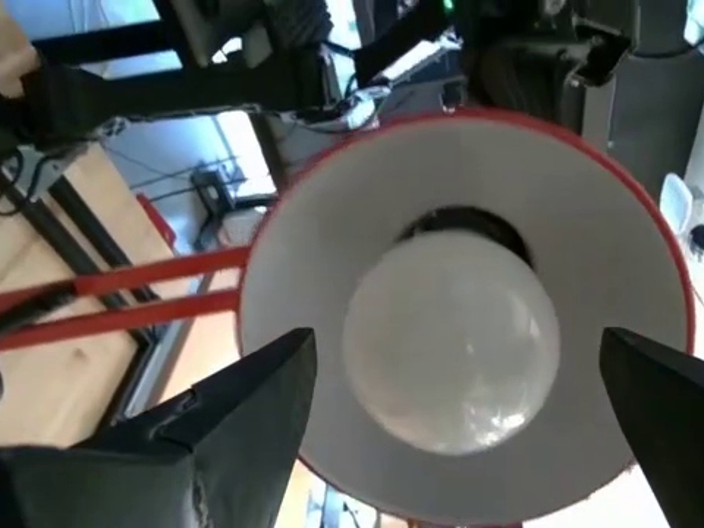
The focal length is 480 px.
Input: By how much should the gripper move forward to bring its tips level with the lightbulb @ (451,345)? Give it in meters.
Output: 0.022 m
